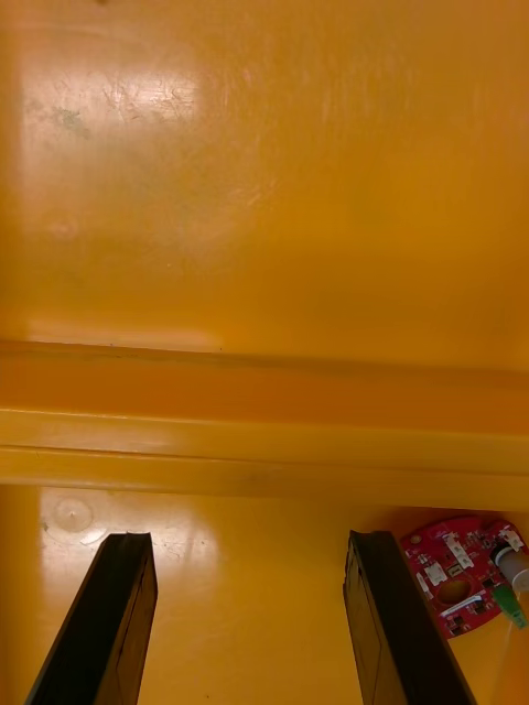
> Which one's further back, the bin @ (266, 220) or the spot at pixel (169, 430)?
the bin @ (266, 220)
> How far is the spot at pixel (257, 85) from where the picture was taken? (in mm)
181 mm
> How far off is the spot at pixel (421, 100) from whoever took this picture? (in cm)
18.3 cm
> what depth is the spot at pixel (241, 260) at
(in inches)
7.9 in
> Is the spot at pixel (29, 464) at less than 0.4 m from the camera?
yes
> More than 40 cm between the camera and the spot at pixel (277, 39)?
no
